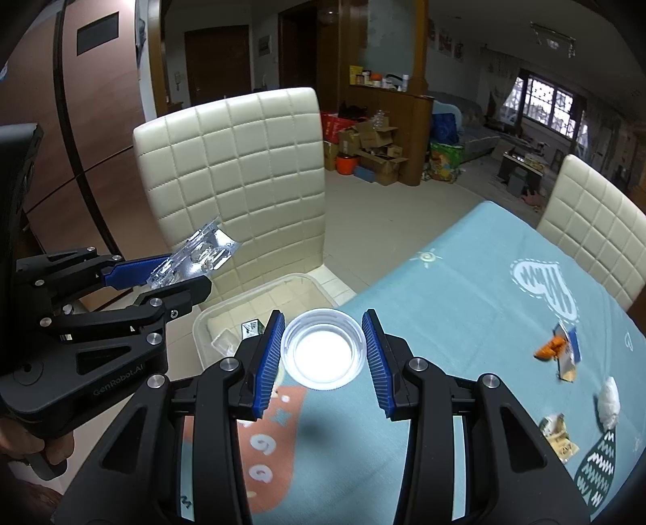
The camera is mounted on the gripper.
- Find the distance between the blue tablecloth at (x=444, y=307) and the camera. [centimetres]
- 27.6 cm
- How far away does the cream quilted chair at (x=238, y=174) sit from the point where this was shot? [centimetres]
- 46.3 cm
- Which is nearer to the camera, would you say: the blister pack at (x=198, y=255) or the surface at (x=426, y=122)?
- the blister pack at (x=198, y=255)
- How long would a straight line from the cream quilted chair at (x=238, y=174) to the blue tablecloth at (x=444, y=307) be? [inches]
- 17.1 in
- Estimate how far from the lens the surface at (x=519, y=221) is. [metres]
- 0.426 m
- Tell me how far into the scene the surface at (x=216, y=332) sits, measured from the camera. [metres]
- 0.458 m
